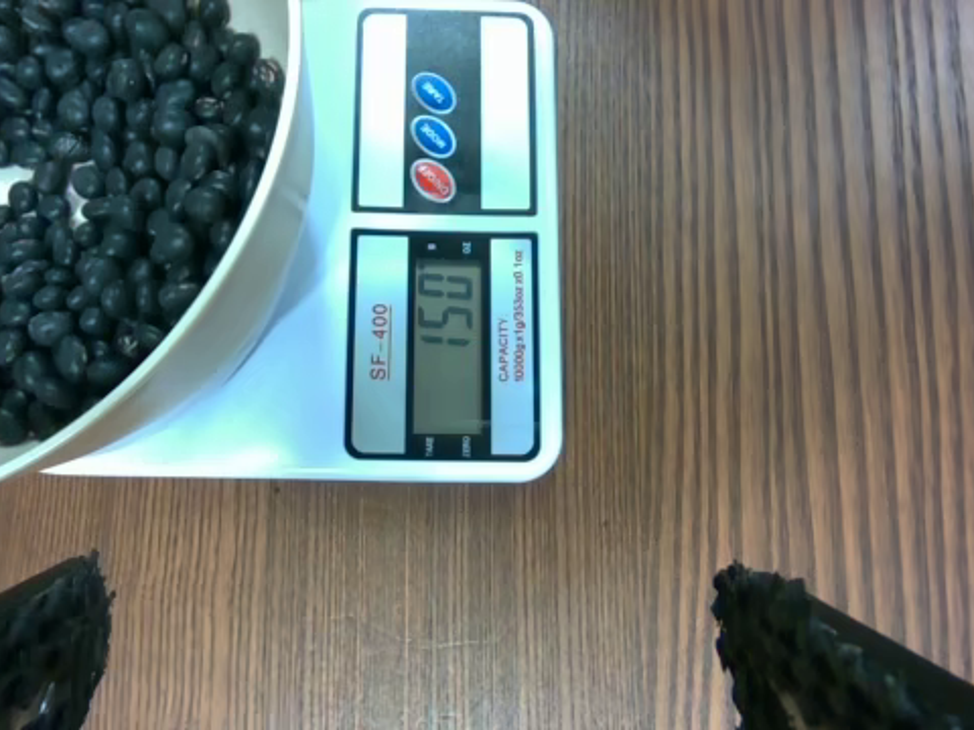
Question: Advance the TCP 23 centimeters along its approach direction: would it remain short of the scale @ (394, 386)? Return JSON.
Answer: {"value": false}

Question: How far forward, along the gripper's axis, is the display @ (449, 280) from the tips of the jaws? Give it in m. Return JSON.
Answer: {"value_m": 0.116}

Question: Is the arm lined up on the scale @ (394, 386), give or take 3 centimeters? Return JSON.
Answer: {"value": true}

